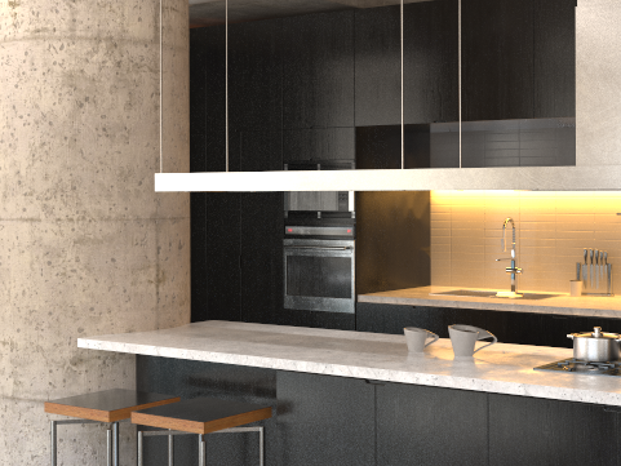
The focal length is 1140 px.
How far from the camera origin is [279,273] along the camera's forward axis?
8.74 m

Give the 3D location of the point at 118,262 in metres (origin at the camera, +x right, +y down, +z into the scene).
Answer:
(-1.01, 0.15, 6.15)

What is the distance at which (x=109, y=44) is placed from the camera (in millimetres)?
6097

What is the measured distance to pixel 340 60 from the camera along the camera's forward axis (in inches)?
328

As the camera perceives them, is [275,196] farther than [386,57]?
Yes

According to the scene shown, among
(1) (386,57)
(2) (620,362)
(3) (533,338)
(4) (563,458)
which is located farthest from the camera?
(1) (386,57)

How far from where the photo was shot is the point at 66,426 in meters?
6.13

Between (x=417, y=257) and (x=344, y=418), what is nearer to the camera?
(x=344, y=418)

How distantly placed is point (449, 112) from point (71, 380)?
3.16 meters

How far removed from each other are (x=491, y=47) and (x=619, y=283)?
1.97m

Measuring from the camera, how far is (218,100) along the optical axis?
358 inches

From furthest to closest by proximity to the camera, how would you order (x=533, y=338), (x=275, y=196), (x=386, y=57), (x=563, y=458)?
(x=275, y=196), (x=386, y=57), (x=533, y=338), (x=563, y=458)

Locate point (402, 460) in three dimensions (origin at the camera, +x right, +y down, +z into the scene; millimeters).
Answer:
(381, 939, 4748)

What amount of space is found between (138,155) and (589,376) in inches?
110

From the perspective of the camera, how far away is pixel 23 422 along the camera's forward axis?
6.21 m

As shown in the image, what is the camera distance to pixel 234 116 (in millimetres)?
8982

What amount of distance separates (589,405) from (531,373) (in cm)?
44

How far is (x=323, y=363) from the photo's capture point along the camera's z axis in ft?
16.4

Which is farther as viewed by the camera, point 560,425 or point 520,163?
point 520,163

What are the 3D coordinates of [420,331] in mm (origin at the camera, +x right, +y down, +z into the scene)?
(516, 460, 5362)

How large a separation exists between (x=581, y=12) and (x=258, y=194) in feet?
15.2

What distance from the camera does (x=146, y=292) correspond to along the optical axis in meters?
6.24

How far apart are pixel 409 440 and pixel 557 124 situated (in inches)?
153
